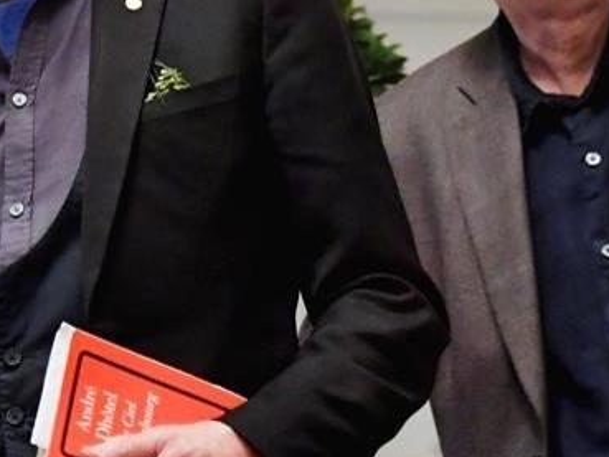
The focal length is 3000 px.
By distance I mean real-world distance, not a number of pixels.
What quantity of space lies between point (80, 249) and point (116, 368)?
17 cm

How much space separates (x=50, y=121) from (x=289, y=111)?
0.20 m

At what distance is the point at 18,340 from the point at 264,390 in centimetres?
22

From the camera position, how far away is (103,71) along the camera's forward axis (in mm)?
2406

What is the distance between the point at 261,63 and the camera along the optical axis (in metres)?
2.44

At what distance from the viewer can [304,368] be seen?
90.4 inches

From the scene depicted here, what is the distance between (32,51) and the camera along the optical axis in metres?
2.50

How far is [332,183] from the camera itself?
2.39 meters

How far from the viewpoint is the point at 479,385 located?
2746 mm

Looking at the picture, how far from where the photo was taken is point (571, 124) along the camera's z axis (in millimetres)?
2838

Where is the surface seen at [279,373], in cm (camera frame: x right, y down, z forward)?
(-2, 11, 233)

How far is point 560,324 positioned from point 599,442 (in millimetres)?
120

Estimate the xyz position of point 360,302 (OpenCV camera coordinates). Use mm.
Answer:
(44, 58, 2356)

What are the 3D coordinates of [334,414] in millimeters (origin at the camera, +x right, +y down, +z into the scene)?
(22, 140, 2275)

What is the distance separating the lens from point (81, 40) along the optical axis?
2.49m

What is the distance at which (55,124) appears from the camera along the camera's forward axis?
8.00ft

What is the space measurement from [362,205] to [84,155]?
0.22m

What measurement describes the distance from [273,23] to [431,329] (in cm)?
28
